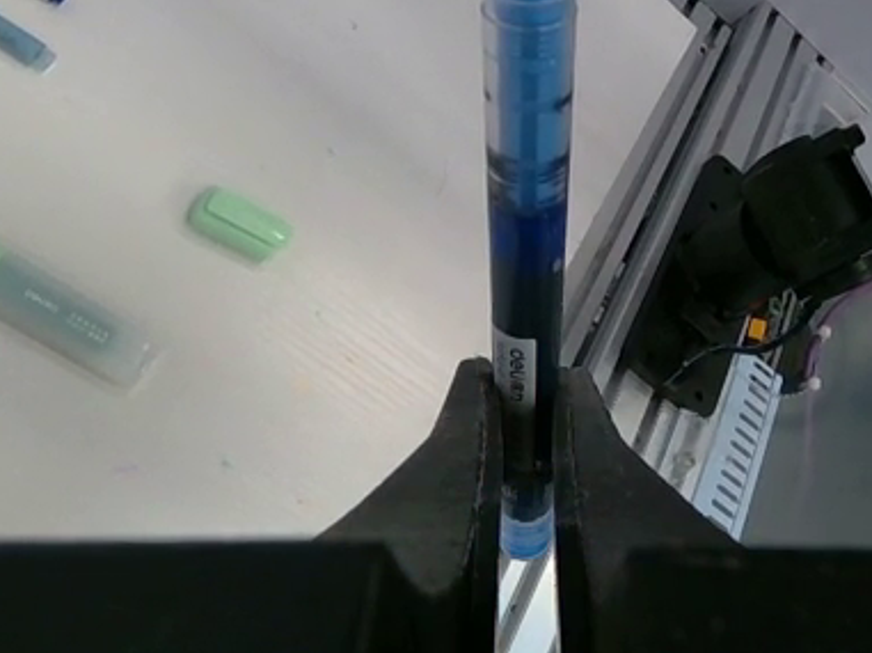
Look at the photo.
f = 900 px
Which way must the blue pen at (525,175) move to reach the green pen at (33,308), left or right? left
Which is it in the photo: is the blue pen at (525,175) to the left or to the right of the green cap at (239,221)? right
is the green cap at (239,221) more than 0.4 inches across
True or false? True
From where the camera sits, is the blue pen at (525,175) closer or farther than the green pen at (33,308)? closer
Is the green pen at (33,308) located up or down from the blue pen at (525,175), as seen in the picture? down
Is the blue pen at (525,175) a place that the green cap at (239,221) reaches by moving closer to the camera or farther from the camera? closer
